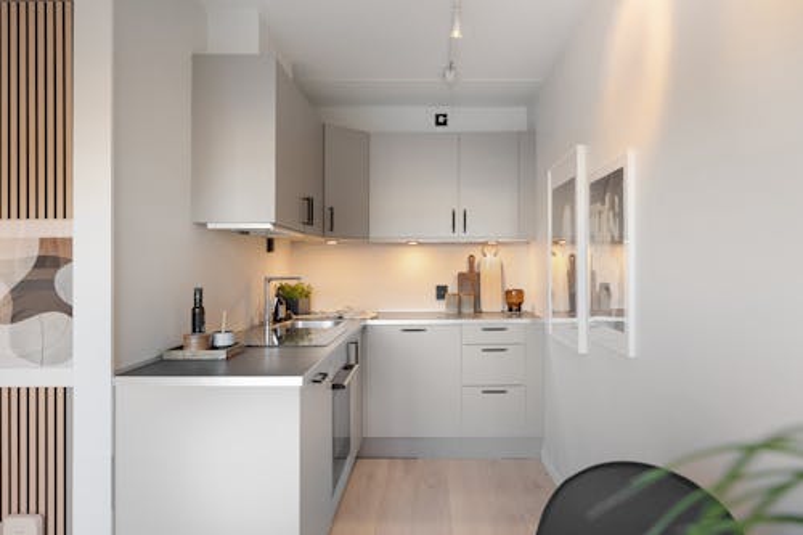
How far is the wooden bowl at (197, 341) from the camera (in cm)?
237.1
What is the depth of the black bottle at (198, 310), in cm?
244.9
